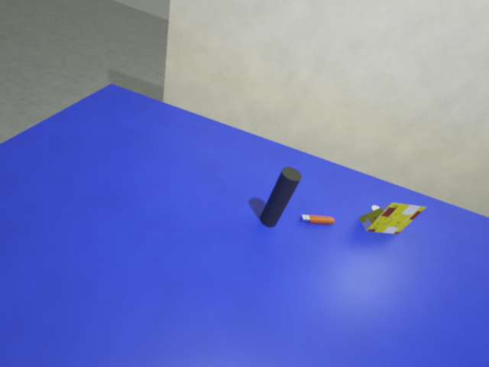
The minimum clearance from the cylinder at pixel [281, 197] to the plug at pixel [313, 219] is 3.9 cm.
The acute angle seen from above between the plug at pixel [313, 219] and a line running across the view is 7°.
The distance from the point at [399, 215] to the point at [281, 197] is 20.1 cm.
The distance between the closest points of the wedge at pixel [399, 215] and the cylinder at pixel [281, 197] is 15.1 cm.
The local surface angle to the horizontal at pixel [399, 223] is 90°.
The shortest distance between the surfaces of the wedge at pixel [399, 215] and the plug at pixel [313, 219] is 5.9 cm.
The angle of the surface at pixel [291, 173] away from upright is 90°.
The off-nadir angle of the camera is 50°.
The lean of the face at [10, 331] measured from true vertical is 90°.
